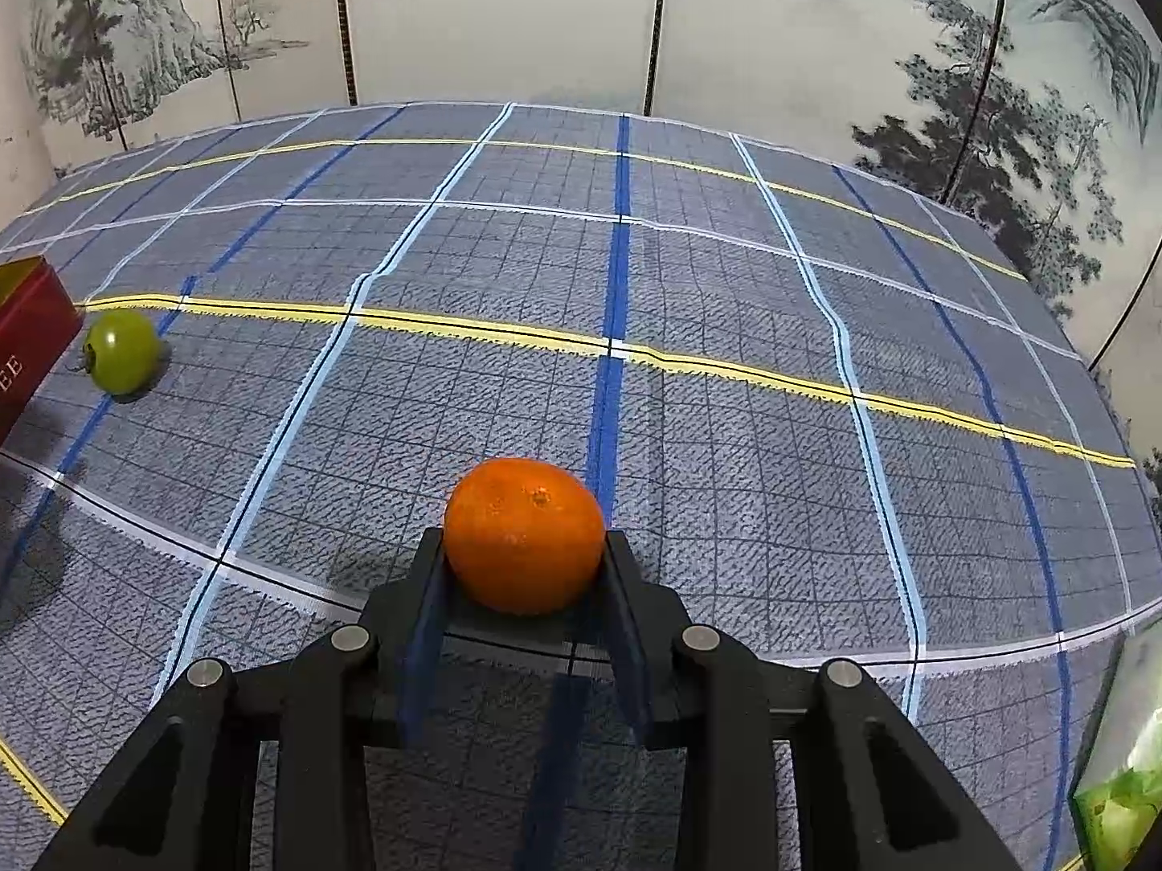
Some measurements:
[request] Which would a tape measure from the camera show a bigger reading for, the green tomato seen at (121,346) or the mandarin seen at (523,524)?
A. the mandarin
B. the green tomato
[reply] B.
[request] Going to the mandarin seen at (523,524) after the green tomato seen at (121,346), would the gripper head right or left?
A. left
B. right
[reply] B.
[request] To centre the green tomato seen at (121,346), which direction would be counterproductive to pan, right or left?
A. left
B. right
[reply] B.
